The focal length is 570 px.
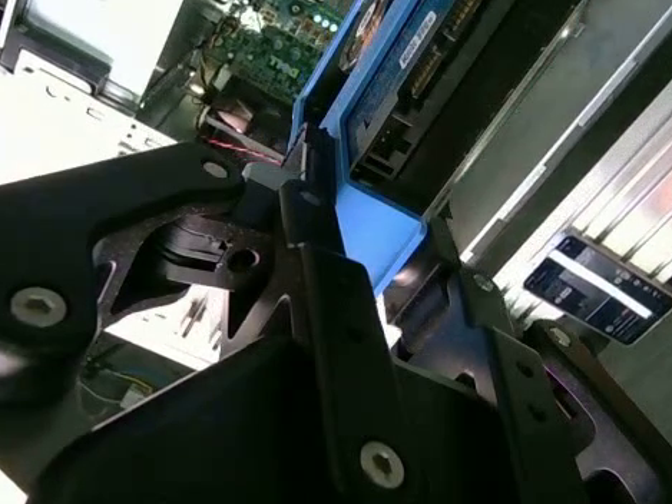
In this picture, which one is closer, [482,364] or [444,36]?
[482,364]

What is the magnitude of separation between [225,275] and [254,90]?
1.218 feet

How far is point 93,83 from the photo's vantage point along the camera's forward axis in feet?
1.07

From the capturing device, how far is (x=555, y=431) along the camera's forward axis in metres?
0.09

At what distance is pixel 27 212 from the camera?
0.252ft

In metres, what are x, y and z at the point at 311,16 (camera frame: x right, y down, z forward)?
(-0.019, -0.188, 0.442)

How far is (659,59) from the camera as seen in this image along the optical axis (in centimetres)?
30.6

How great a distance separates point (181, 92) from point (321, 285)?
0.38 metres

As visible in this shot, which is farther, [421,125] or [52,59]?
[52,59]

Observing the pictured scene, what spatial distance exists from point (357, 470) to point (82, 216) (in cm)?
5.1

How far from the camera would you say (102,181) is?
8.9 cm

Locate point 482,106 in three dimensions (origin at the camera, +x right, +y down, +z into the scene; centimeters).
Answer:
(3.4, -3.4, 13.1)

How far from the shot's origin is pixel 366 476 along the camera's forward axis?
0.06 meters

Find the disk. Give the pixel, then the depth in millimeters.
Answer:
[453,29], 123 millimeters

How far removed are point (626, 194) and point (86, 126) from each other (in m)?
0.48

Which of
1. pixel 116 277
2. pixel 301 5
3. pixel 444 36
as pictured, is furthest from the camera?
pixel 301 5

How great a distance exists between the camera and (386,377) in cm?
7.9

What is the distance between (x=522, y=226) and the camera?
36.8 centimetres
